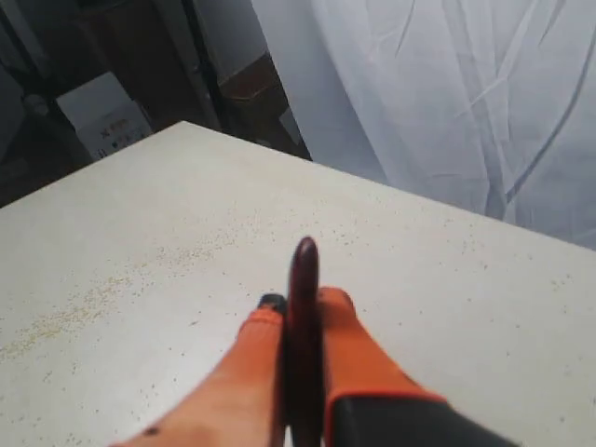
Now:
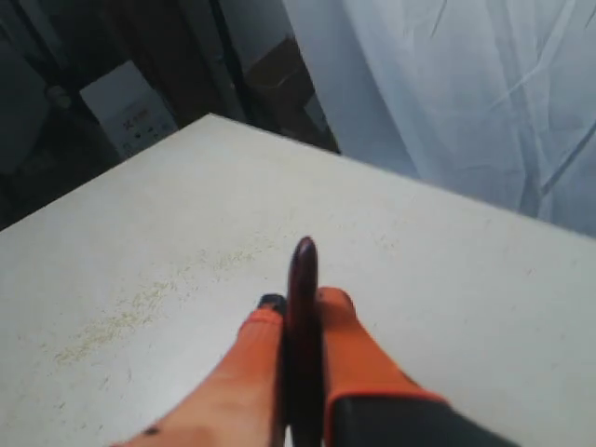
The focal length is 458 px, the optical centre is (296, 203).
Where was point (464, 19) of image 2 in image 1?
[429, 31]
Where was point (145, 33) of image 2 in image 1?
[128, 45]
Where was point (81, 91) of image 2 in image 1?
[58, 99]
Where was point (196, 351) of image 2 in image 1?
[144, 345]
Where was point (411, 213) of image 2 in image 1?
[371, 215]
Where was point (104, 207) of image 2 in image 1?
[68, 206]
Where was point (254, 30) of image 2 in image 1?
[236, 46]
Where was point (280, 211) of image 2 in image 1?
[244, 212]
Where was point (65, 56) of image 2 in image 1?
[46, 65]
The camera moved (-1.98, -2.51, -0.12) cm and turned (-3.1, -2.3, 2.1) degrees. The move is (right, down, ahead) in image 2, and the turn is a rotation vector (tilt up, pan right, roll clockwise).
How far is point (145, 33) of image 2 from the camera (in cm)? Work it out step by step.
In image 1: (128, 45)
Lens distortion: small
Without the rotation = (128, 45) rotated by (3.1, 2.3, -2.1) degrees = (139, 25)
Parallax in y = 25 − 33 = -8 px, too small to triangulate
Depth ≈ 161.6 cm
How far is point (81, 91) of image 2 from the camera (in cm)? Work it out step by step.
In image 1: (58, 99)
Lens distortion: small
Without the rotation = (58, 99) rotated by (3.1, 2.3, -2.1) degrees = (74, 83)
Parallax in y = 83 − 91 = -8 px, too small to triangulate
Depth ≈ 139.5 cm
